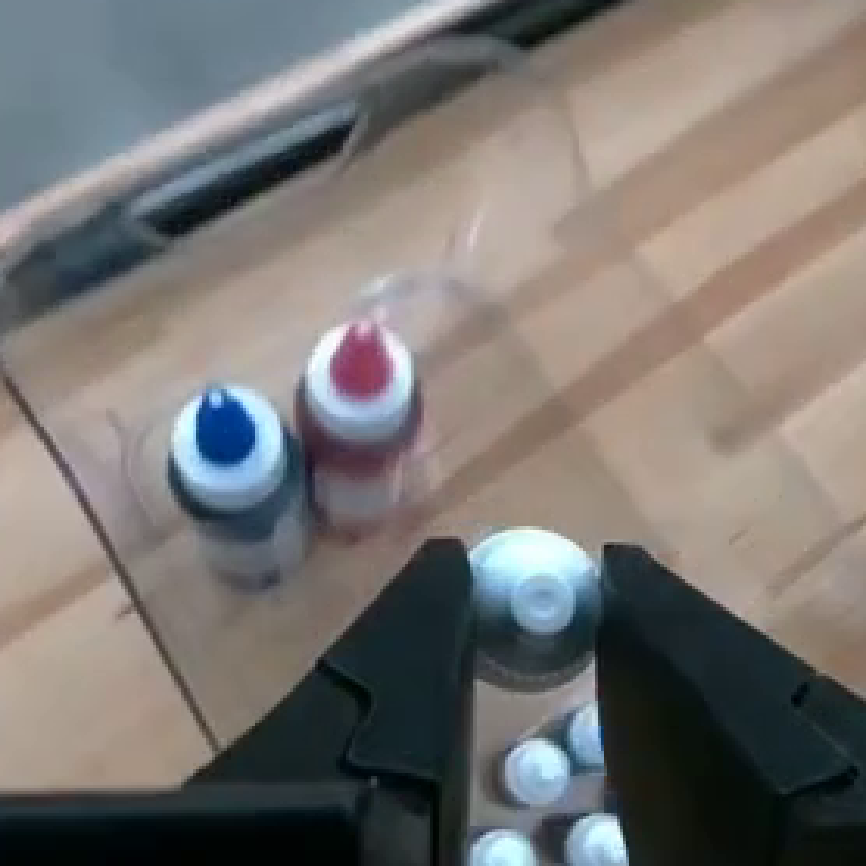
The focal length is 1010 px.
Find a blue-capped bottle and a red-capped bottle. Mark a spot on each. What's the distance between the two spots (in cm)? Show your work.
Blue-capped bottle: pixel (238, 471), depth ≈ 24.6 cm
Red-capped bottle: pixel (362, 384), depth ≈ 26.2 cm
Gap in the image plane ≈ 3.6 cm
Depth gap = 26.2 − 24.6 = 1.6 cm
Total distance = √(gap in the image plane² + depth gap²) = √(3.6² + 1.6²) = 3.9 cm
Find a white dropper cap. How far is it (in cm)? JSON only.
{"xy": [590, 833], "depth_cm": 28.2}
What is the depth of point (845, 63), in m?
0.443
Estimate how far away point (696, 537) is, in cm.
35.7
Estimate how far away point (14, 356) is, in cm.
35.1
